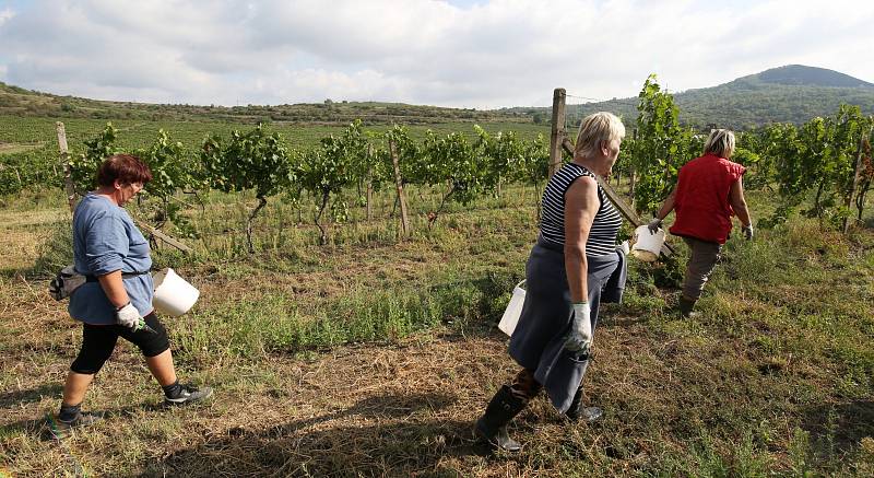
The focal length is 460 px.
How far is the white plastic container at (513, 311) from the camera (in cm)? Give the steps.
Edge pixels: (525, 280), (502, 332)
Physical size ≈ 39.3 cm
Apparent size = √((525 − 502)² + (332 − 280)²) = 57 px
Depth = focal length × physical size / apparent size = 460 × 39.3 / 57 = 317.2 cm
